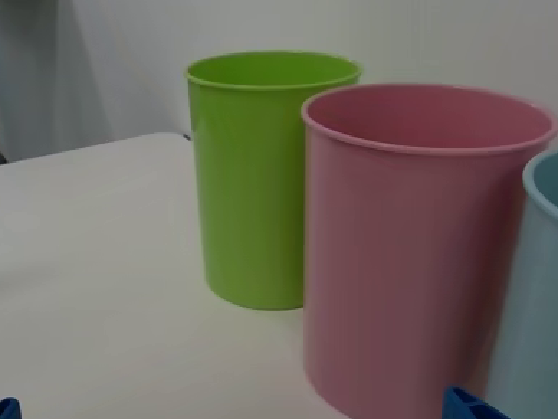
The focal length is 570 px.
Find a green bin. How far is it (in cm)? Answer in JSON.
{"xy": [266, 176], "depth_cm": 48.7}
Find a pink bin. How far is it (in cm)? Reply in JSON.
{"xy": [414, 252], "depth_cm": 34.3}
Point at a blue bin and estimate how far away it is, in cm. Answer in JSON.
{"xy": [544, 288], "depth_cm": 25.5}
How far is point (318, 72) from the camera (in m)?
0.576
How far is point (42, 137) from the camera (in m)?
2.156
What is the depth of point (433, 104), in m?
0.442
